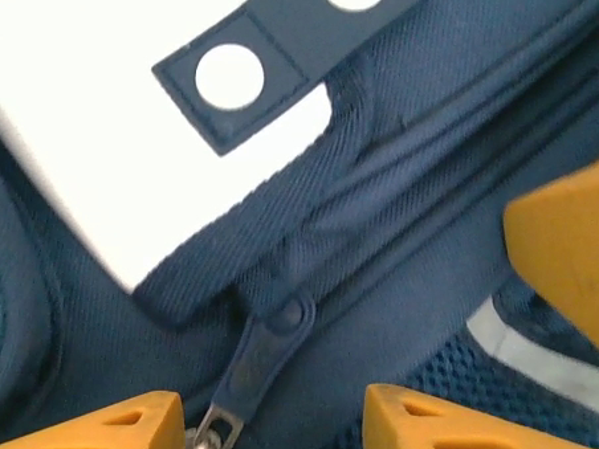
the bag at (357, 272) offset from the fingertips along pointing direction - 2.8 cm
the bag at (357, 272) lateral displacement from the jaws - 1.9 cm to the right
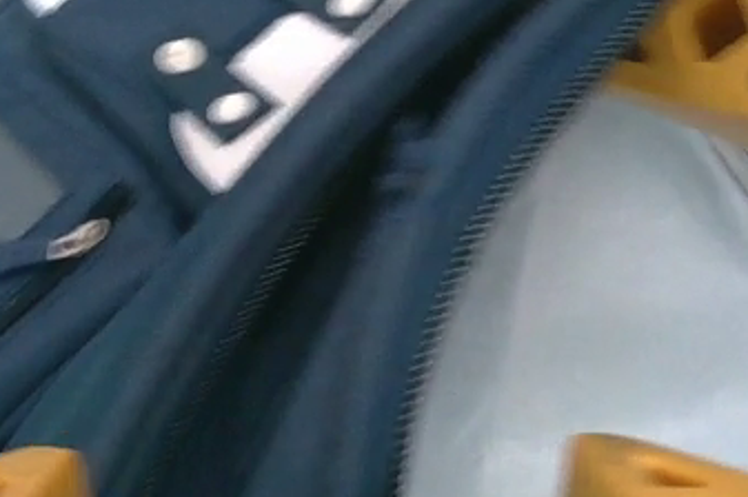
the zip at (635, 23) offset from the fingertips along pointing direction - 4.2 cm
the zip at (635, 23) lateral displacement from the jaws - 4.2 cm to the right
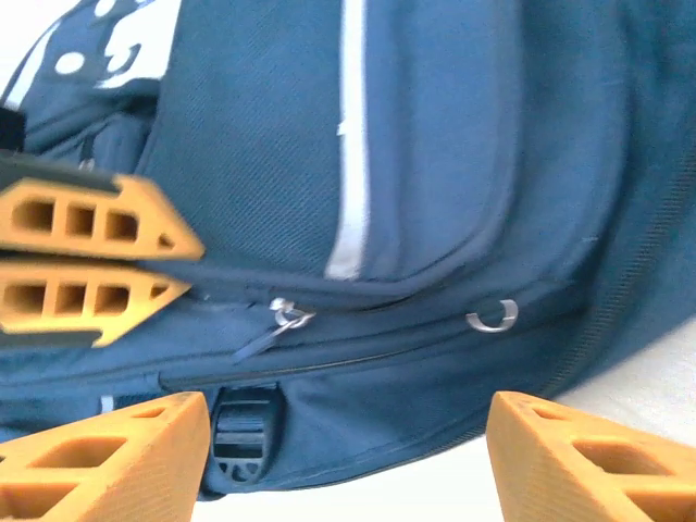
the little metal zip puller at (290, 318) offset from the fingertips along pointing direction - 6.4 cm
the little metal zip puller at (290, 318) lateral displacement from the jaws - 2.2 cm to the left
